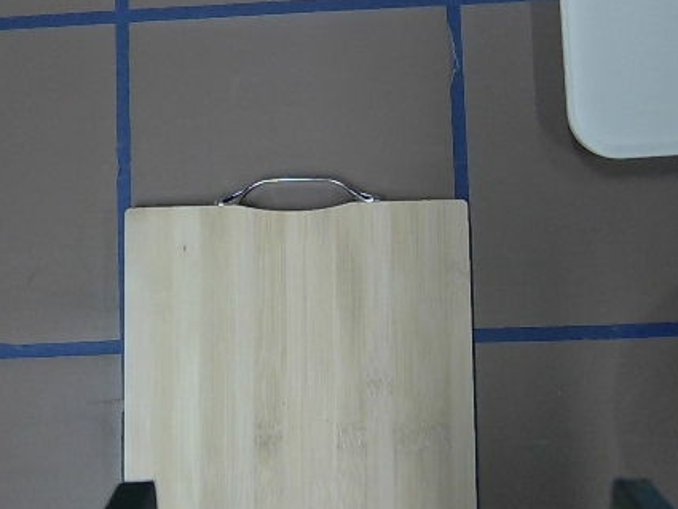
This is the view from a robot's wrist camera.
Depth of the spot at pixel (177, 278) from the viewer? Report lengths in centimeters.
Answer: 51.7cm.
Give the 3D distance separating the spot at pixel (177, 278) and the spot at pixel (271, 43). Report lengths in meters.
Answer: 0.182m.
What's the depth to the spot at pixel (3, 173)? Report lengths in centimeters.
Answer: 53.4cm.
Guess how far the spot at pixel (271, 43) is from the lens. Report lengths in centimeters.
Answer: 53.1cm.
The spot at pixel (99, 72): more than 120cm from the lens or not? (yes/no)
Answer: No.
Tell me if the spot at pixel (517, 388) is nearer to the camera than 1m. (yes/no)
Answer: Yes.
